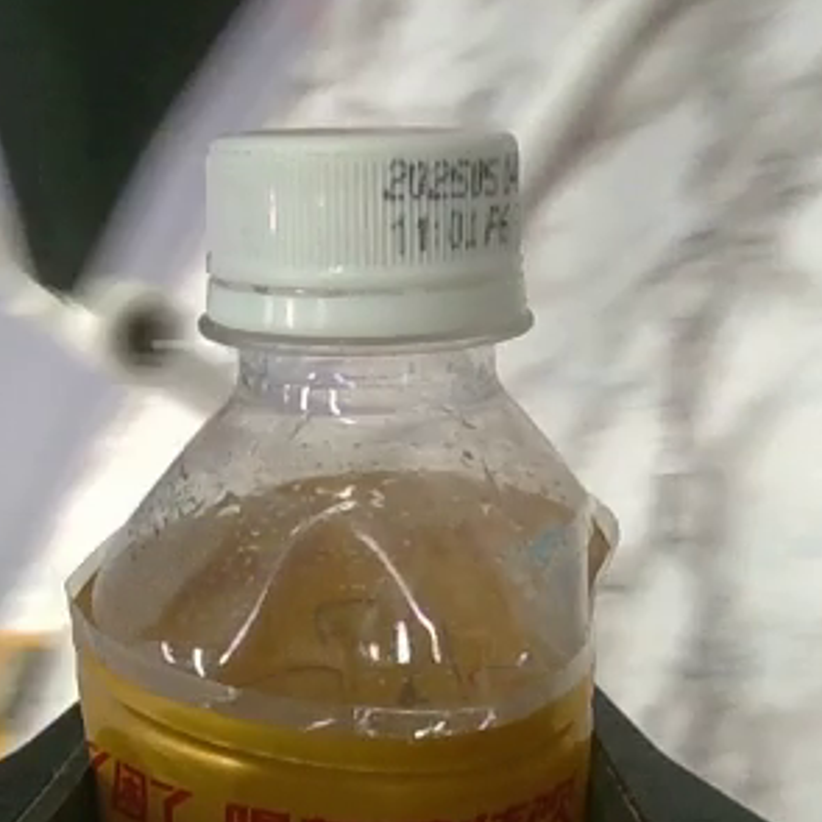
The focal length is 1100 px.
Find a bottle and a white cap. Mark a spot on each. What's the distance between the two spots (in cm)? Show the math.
Bottle: pixel (341, 792), depth ≈ 9.0 cm
White cap: pixel (360, 227), depth ≈ 9.1 cm
Gap across the image ≈ 4.7 cm
Depth gap = 9.1 − 9.0 = 0.1 cm
Total distance = √(gap across the image² + depth gap²) = √(4.7² + 0.1²) = 4.7 cm
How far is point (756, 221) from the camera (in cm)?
44.9
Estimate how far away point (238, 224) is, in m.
0.095
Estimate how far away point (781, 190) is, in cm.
44.8
